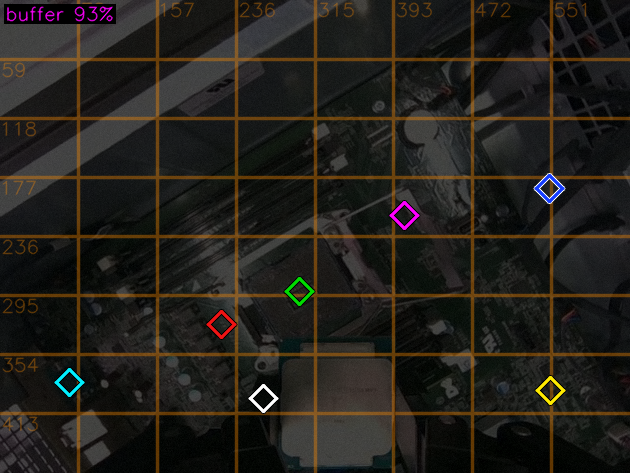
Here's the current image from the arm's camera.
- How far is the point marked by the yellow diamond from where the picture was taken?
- 25.9 cm.
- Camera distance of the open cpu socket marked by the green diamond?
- 24.7 cm.
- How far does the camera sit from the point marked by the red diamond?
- 25.1 cm.
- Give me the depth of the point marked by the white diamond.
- 12.7 cm.
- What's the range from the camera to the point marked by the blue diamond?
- 25.8 cm.
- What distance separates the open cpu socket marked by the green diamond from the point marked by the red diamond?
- 5.6 cm.
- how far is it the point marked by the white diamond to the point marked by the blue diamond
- 23.5 cm.
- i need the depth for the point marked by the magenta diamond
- 24.5 cm.
